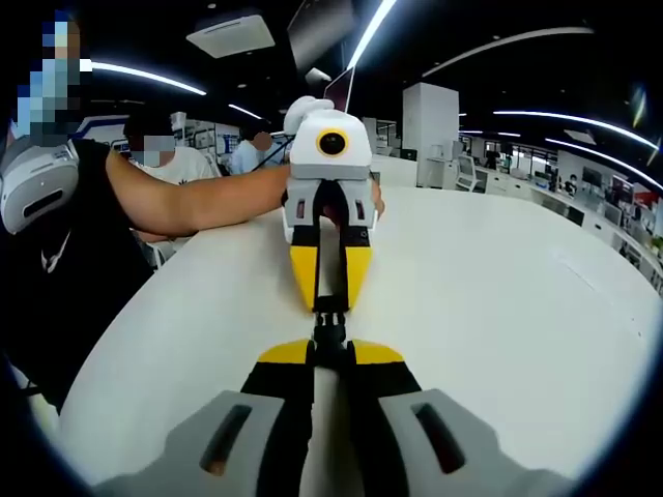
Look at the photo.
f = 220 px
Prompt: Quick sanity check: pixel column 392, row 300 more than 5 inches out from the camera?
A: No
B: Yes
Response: B

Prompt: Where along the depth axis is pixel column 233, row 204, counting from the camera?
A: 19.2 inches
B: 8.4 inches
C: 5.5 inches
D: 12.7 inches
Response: D

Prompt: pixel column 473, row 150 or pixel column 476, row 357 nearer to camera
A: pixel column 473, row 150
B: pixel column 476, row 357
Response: B

